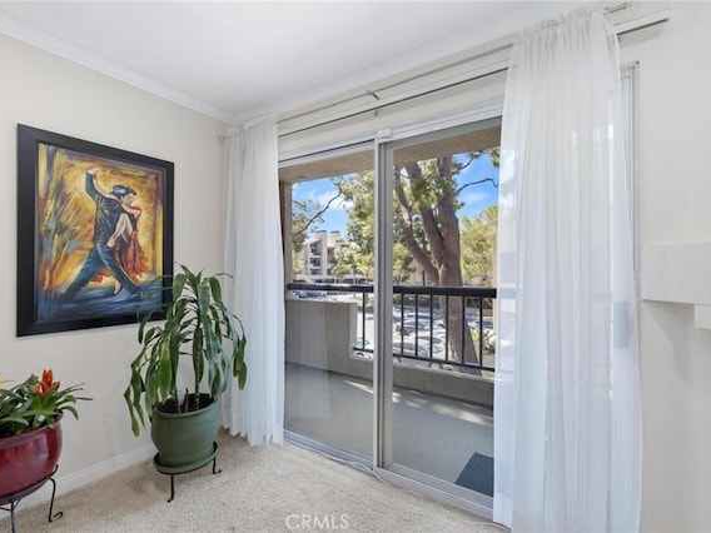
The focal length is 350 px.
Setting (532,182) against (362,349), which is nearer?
(532,182)

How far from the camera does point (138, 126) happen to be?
2355mm

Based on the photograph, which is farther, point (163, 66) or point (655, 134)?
point (163, 66)

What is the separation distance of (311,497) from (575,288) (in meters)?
1.75

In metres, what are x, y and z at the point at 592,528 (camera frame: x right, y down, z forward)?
(0.97, 1.07, 1.36)

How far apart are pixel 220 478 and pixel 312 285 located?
1.31 metres

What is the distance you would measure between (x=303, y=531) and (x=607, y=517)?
1358 mm

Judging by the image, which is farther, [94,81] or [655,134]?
[94,81]

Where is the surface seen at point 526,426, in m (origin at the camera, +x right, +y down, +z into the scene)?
(0.77, 0.71, 1.52)

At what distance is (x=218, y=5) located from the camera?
1649 millimetres

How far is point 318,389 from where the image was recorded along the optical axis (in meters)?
2.65

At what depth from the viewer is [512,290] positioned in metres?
1.60

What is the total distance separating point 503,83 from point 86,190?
7.84ft

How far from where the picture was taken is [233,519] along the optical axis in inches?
70.4

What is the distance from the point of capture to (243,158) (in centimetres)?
269

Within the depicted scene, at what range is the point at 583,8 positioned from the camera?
1427 mm

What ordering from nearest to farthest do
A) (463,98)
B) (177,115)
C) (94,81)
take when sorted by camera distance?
(463,98) < (94,81) < (177,115)

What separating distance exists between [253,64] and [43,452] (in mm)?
2200

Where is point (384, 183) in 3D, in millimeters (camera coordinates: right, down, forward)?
(189, -521, 2169)

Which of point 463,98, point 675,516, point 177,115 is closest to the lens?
point 675,516

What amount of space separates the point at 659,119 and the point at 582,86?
33cm

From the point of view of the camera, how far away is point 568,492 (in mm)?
1403

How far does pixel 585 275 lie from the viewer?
4.57 ft
